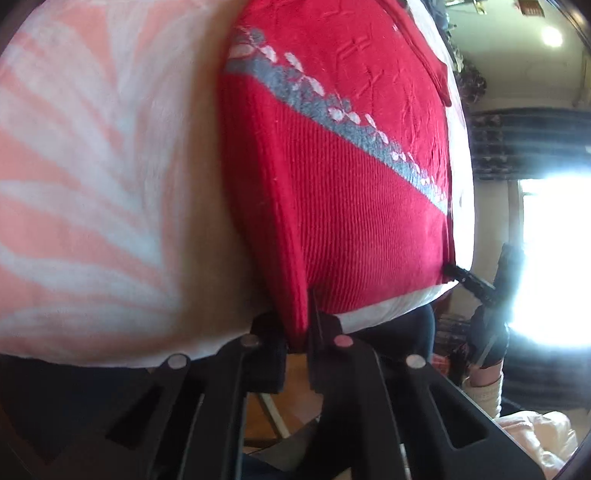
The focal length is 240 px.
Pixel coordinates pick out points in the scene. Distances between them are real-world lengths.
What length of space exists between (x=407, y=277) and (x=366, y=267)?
0.263 feet

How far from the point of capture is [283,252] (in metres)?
0.09

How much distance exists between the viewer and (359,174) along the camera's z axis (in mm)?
146

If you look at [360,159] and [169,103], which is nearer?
[169,103]

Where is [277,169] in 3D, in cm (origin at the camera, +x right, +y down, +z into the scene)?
(-0.7, -2.8, 9.1)

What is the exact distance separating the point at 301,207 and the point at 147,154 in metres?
0.08

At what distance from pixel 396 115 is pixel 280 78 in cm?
14.1

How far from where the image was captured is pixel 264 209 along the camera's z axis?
0.09 metres

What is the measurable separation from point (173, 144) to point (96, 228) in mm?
44

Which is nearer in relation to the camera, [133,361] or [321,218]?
[133,361]

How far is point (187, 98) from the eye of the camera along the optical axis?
3.06 inches

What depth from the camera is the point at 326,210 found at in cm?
12.8

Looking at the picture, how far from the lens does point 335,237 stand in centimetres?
13.3

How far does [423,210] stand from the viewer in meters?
0.23

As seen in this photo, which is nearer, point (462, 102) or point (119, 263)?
point (119, 263)

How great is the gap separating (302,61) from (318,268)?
4.84 inches

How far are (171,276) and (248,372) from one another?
47 mm

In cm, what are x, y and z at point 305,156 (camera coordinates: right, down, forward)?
(0.5, -4.3, 11.7)

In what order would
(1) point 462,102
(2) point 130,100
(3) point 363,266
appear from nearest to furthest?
1. (2) point 130,100
2. (3) point 363,266
3. (1) point 462,102

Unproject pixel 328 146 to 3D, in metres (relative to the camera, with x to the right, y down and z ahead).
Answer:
(0.019, -0.054, 0.126)

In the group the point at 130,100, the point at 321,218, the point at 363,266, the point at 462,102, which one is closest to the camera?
the point at 130,100

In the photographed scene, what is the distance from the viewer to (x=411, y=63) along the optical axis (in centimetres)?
23.8

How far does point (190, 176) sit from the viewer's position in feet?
0.28
